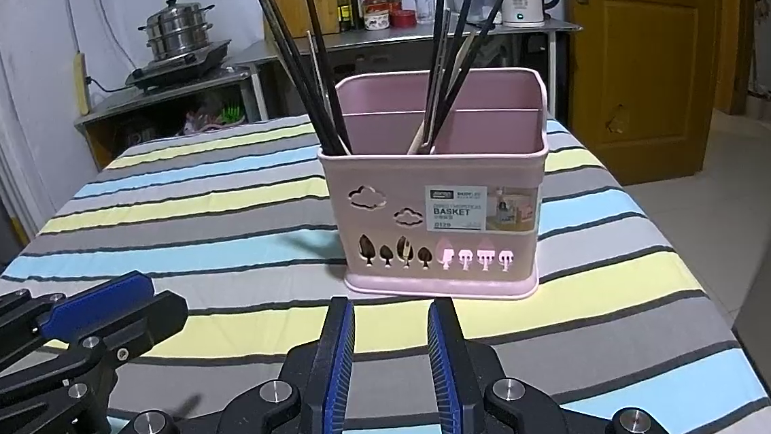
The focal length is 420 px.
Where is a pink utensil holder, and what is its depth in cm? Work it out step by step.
Pixel: (449, 220)
Endpoints: (327, 183), (540, 183)
Span in the image = 540 - 327 = 213 px
Actual span ≈ 13.6 cm
Distance from the camera = focal length · actual span / span in the image = 420 · 13.6 / 213 = 26.8 cm
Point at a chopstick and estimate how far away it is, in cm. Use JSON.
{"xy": [320, 60], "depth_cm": 26.9}
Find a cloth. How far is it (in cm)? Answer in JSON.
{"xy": [226, 217], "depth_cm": 43.0}
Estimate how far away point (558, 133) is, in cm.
50.6
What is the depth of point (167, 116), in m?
1.445
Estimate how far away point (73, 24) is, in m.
1.156
